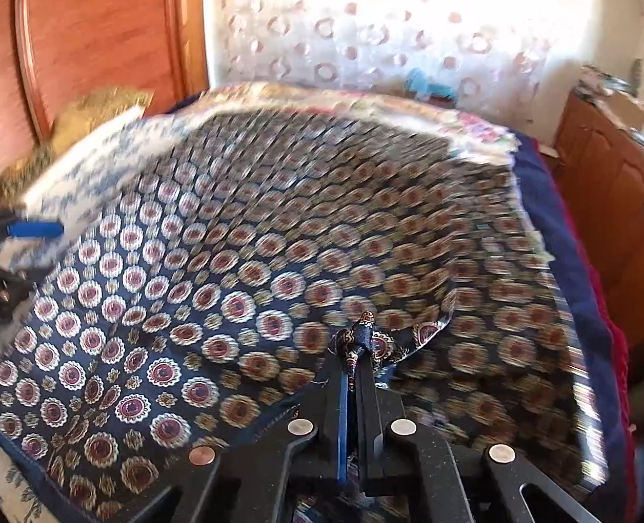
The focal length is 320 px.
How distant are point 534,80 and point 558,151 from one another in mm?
436

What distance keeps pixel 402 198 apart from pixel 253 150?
0.144 m

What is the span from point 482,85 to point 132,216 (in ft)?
6.069

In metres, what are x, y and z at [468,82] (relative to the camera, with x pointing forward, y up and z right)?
(1.446, 1.024, 0.780)

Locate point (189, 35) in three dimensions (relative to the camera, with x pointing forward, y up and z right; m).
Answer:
(1.524, 1.442, -0.869)

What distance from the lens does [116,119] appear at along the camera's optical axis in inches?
15.29

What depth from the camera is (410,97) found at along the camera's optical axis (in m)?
1.526

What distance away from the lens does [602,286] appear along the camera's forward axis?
2.927 feet

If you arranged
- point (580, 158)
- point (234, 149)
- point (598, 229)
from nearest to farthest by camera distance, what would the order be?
1. point (234, 149)
2. point (598, 229)
3. point (580, 158)

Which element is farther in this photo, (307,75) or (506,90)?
(307,75)

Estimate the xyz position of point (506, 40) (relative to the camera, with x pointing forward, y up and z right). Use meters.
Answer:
(1.183, 1.218, 0.931)

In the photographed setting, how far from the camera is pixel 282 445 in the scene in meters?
0.064

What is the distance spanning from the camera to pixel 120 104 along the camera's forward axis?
38.2 cm

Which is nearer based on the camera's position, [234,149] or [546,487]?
[546,487]

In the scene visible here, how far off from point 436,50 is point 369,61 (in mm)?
384

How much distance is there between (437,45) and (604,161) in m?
1.060

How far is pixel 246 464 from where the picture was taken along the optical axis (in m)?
0.060

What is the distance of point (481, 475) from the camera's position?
0.055 meters

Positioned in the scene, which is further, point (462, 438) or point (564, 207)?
point (564, 207)

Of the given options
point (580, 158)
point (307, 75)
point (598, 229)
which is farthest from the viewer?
point (307, 75)

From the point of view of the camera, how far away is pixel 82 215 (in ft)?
0.712

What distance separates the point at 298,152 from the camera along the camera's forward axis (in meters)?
0.269

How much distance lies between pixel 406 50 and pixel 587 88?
1.027m
